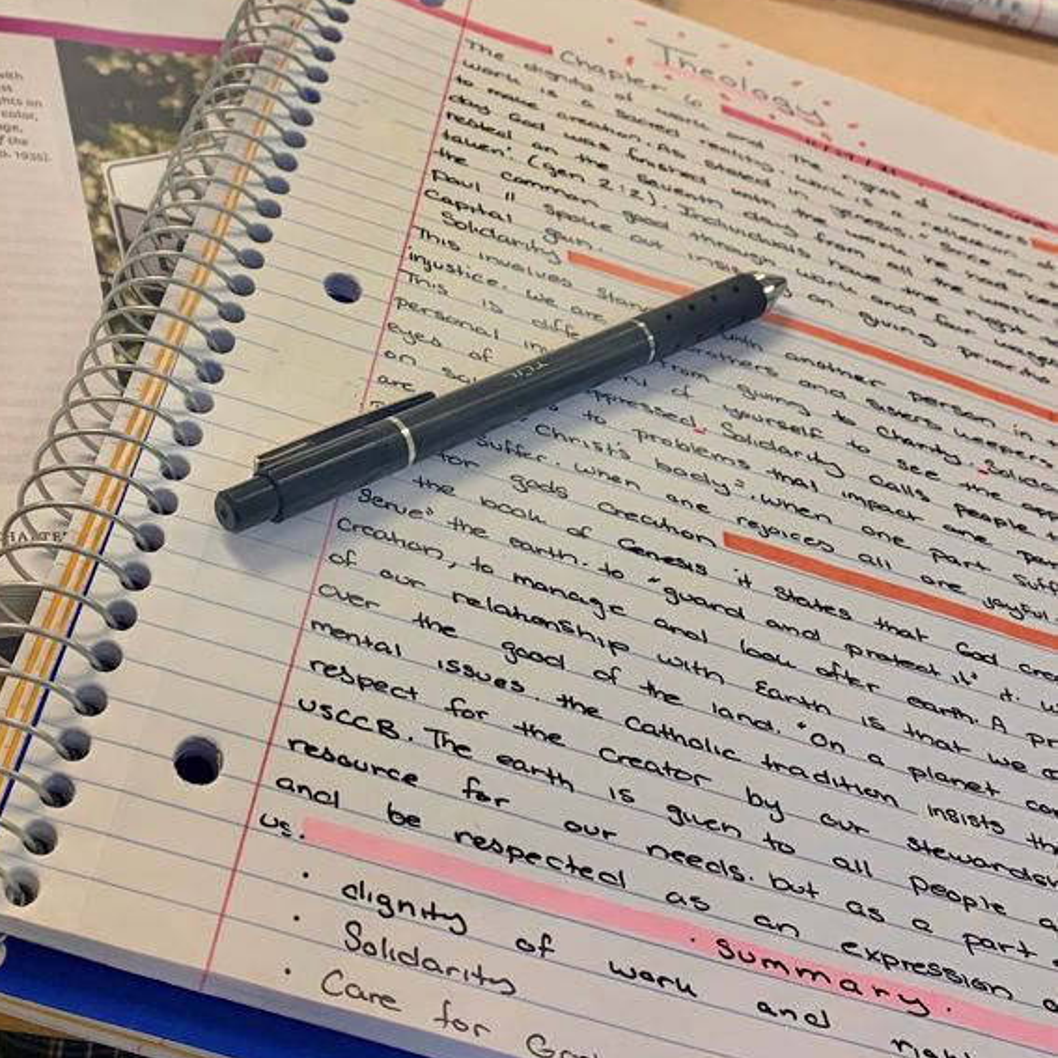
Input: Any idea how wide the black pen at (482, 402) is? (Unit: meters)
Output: It's about 0.009 metres across.
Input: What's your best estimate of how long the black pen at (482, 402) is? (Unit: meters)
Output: 0.126 metres, roughly.
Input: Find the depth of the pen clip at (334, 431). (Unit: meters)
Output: I'd say 0.478 metres.
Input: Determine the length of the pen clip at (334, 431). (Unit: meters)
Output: I'd put the pen clip at (334, 431) at 0.038 metres.
